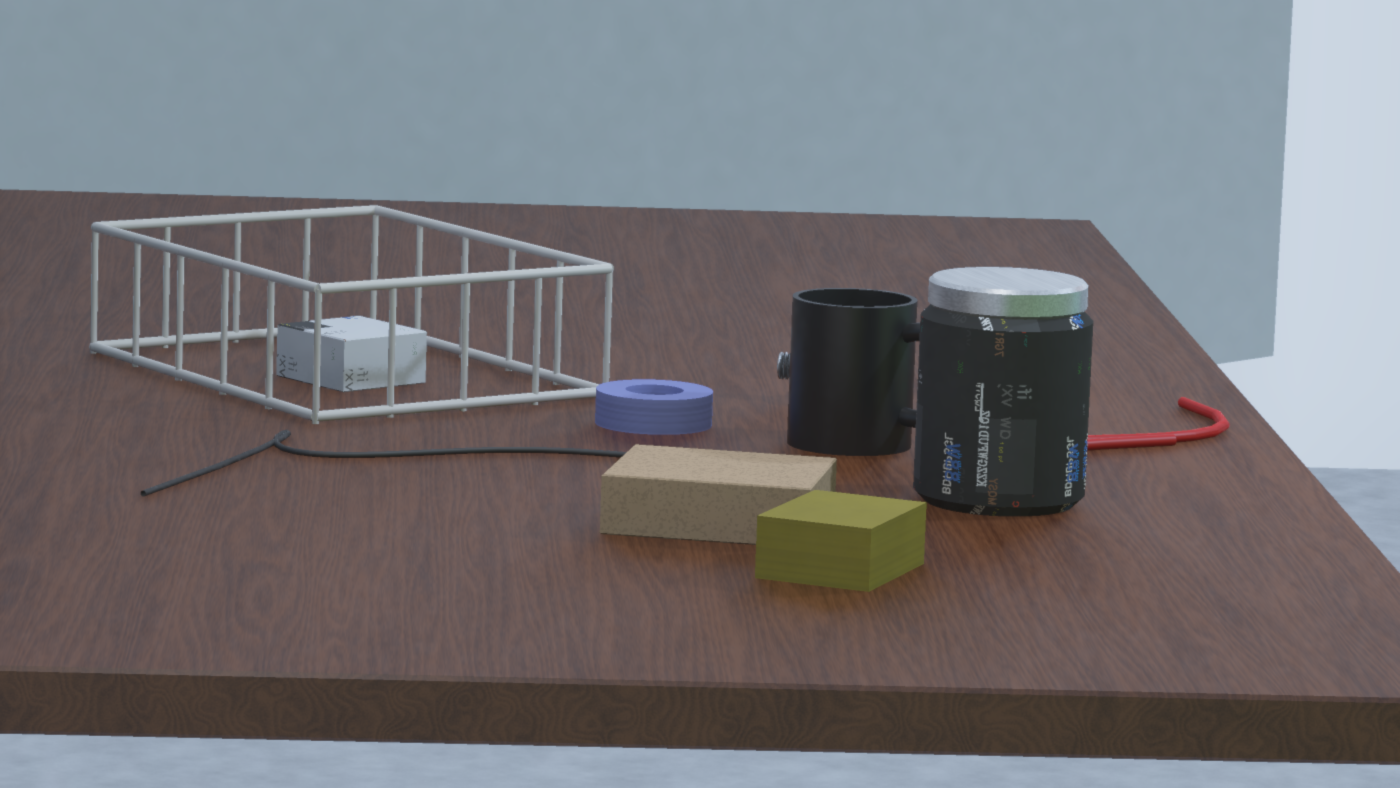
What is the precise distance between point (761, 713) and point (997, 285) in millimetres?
439

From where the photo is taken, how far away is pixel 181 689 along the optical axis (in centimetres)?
223.7

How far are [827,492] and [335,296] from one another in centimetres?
79.3

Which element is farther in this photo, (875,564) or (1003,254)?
(1003,254)

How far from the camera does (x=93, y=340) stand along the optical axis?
3.01 m

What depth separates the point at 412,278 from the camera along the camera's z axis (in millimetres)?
2841

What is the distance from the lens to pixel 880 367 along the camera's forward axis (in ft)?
9.11

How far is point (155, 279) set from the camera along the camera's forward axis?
329.5cm

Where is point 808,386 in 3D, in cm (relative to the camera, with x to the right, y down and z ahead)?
(5.8, -0.4, 278.6)

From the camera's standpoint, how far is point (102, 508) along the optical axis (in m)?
2.57

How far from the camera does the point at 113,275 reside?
3.31 m

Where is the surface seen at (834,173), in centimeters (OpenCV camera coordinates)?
(19.2, -31.5, 748.4)

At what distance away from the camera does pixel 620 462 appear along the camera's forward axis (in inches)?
101.59

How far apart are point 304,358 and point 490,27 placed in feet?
13.29

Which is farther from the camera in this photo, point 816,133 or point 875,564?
point 816,133

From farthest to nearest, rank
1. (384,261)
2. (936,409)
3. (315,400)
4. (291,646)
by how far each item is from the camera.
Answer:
1. (384,261)
2. (315,400)
3. (936,409)
4. (291,646)

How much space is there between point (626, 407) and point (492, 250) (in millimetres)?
659
